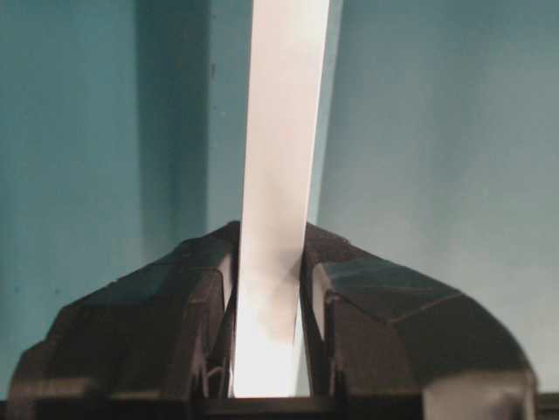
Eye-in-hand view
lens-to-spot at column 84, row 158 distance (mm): 243
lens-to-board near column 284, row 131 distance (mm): 123
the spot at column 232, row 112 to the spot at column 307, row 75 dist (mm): 119
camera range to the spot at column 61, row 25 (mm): 223
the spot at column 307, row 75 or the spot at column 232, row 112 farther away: spot at column 232, row 112
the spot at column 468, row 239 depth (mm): 256
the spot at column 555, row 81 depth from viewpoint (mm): 231
